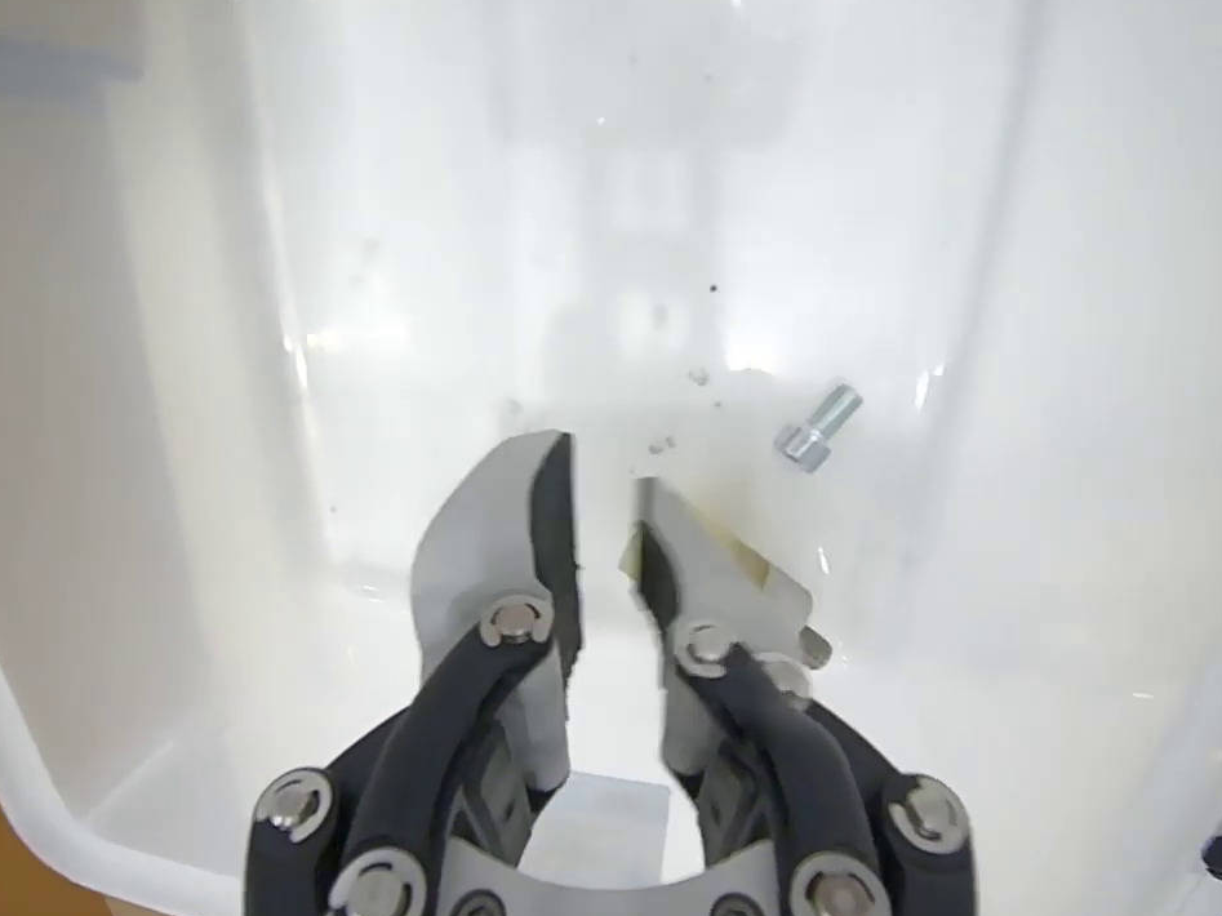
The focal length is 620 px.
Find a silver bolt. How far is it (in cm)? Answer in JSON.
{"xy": [816, 428], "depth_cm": 15.3}
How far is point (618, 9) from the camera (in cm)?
12.9
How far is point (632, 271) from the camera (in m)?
0.149
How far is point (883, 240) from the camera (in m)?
0.135
